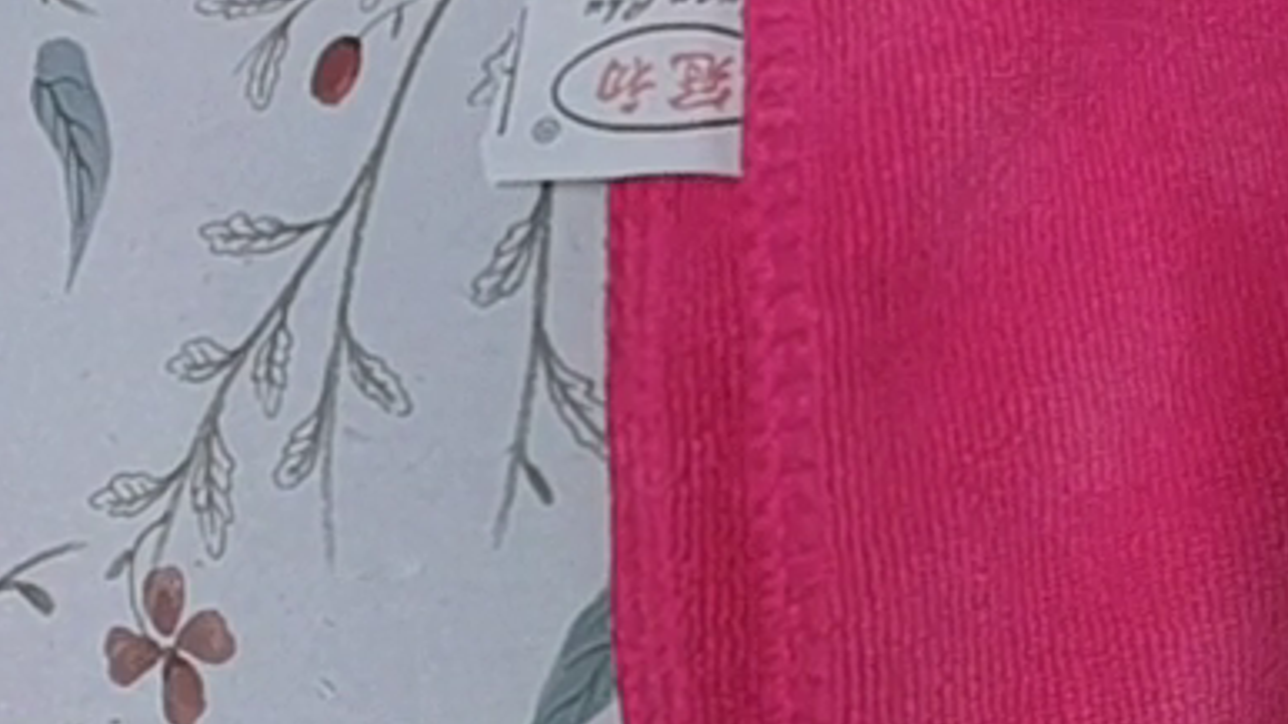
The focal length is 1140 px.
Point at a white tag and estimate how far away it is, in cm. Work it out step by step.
Position in the image: (628, 75)
Opposite edges: (515, 70), (742, 70)
Size in the image = 742 − 515 = 227 px
Real size ≈ 2.3 cm
Distance = focal length × real size ÷ size in the image = 1140 × 2.3 ÷ 227 = 11.6 cm
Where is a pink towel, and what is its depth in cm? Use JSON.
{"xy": [1219, 408], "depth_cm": 9.9}
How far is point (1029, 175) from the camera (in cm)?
10.5
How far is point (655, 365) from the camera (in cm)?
10.4
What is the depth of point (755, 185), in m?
0.11
